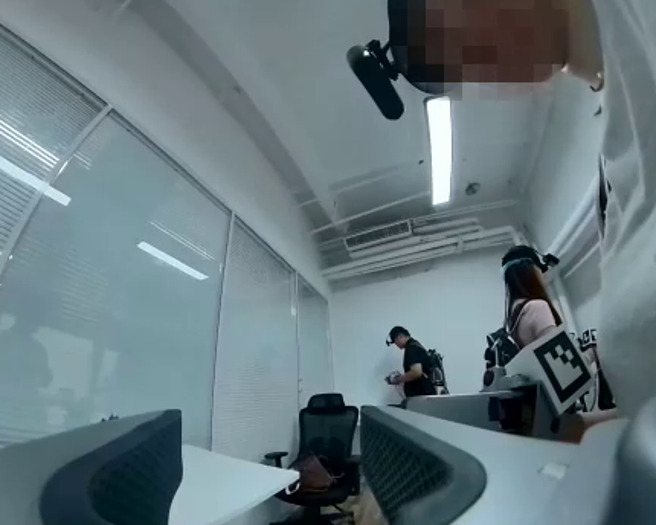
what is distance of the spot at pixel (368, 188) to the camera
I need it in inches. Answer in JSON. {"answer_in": 116.4}
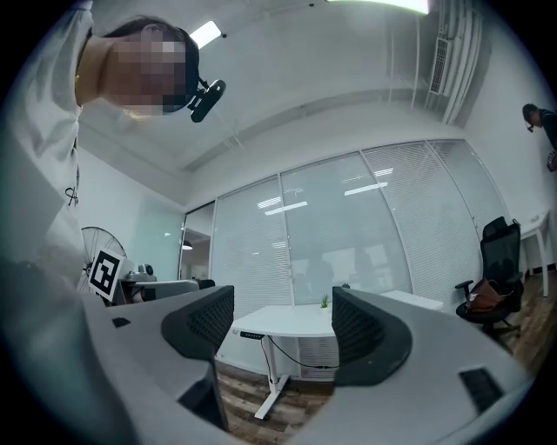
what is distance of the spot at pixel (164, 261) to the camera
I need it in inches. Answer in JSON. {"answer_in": 65.9}
